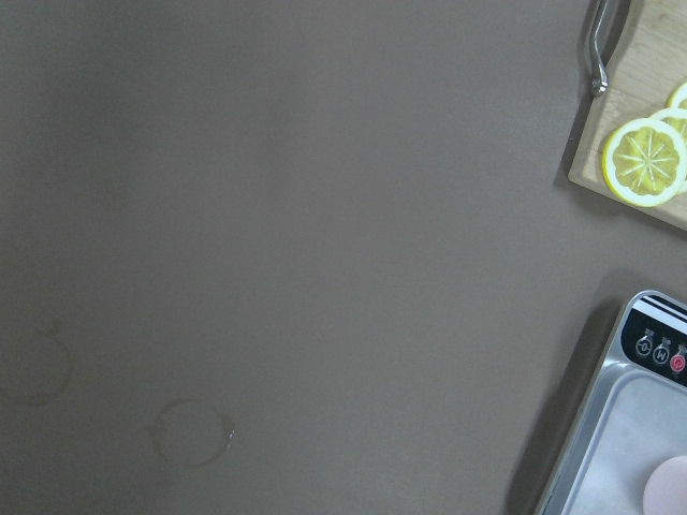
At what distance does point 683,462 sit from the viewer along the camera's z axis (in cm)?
32.0

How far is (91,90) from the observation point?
29.4 cm

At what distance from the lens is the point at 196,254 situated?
1.007ft

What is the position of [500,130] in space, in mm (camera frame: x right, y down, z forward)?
(106, -88, 336)

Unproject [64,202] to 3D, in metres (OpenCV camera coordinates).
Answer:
(-0.164, -0.034, 0.294)

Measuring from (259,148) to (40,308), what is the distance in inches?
6.33

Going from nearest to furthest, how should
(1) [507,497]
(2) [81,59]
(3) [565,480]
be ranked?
(2) [81,59] < (3) [565,480] < (1) [507,497]

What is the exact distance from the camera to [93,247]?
29.7 centimetres

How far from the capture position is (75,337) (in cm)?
29.7

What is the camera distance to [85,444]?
0.30 meters

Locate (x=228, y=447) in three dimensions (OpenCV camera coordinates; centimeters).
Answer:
(-7.3, 11.8, 31.4)

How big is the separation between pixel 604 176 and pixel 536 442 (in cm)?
18.7

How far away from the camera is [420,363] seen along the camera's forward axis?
332mm

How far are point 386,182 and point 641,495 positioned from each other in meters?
0.26

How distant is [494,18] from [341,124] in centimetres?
12.7

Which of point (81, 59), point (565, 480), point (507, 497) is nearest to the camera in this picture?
point (81, 59)

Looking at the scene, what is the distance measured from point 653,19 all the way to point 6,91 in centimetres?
41.1

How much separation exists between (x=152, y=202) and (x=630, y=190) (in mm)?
305

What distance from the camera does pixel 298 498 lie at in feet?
1.06

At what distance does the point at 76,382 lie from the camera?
0.30 meters

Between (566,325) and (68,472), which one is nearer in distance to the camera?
(68,472)

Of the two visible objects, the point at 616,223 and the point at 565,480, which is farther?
the point at 616,223
